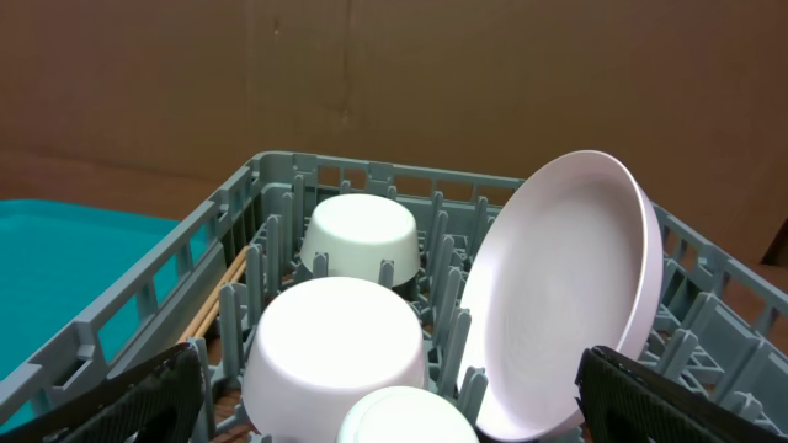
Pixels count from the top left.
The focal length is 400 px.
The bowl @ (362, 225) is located twenty-seven centimetres from the end effector's fingertips.
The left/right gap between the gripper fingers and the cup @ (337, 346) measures three centimetres to the left.
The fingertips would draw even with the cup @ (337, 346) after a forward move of ten centimetres.
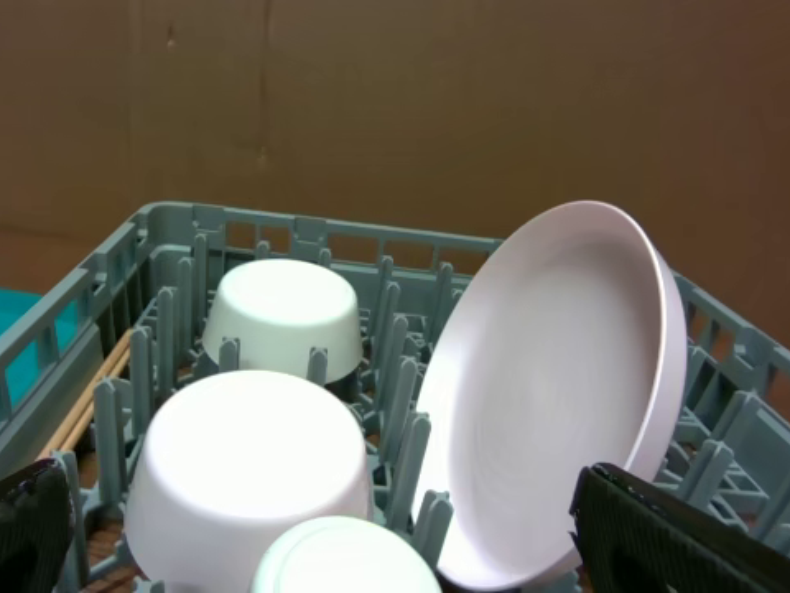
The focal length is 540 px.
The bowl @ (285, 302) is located twenty-seven centimetres from the end effector's fingertips.
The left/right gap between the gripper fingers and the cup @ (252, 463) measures three centimetres to the left.
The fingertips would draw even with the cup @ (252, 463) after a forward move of ten centimetres.
